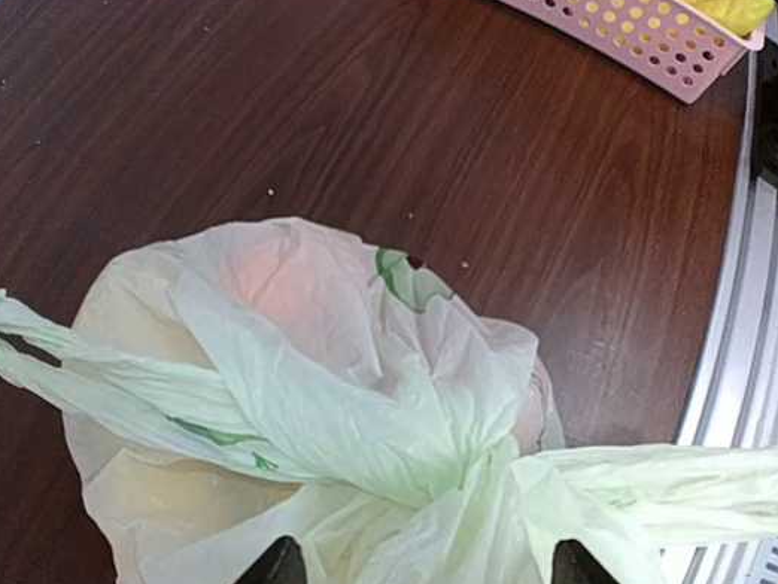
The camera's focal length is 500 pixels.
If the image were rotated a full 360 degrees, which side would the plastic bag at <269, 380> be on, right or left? left
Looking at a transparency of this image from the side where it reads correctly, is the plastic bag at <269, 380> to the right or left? left
